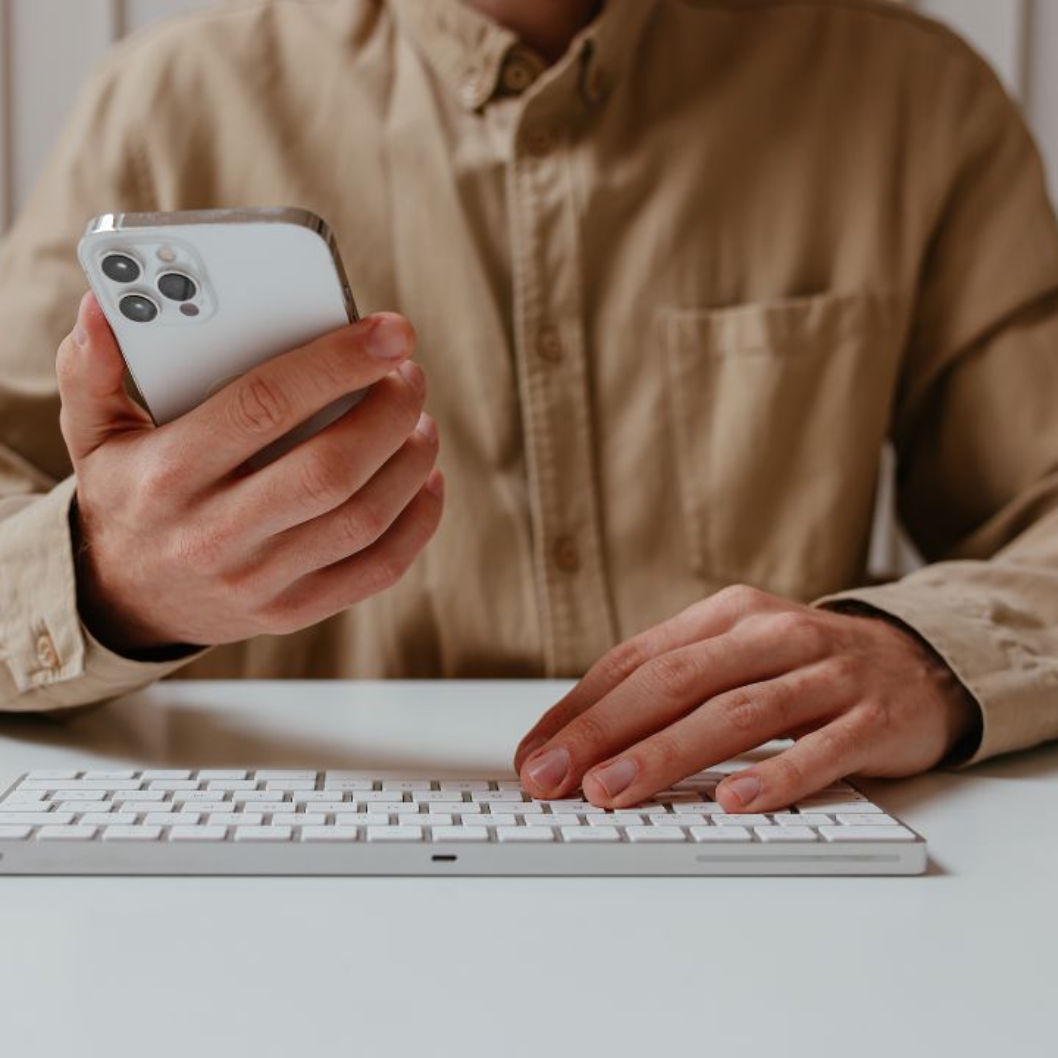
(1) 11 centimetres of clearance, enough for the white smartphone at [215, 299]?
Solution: yes
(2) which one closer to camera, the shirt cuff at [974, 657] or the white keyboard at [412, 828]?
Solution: white keyboard
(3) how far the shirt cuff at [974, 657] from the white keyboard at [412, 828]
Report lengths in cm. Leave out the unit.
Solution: 23.6
